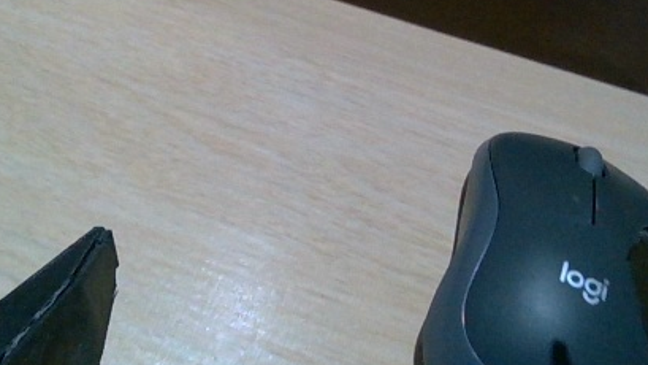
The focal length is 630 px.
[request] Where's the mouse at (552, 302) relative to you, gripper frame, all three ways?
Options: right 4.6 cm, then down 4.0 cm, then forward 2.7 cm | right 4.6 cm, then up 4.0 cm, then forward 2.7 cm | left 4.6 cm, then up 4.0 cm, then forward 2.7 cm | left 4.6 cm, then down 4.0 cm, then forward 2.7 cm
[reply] right 4.6 cm, then down 4.0 cm, then forward 2.7 cm
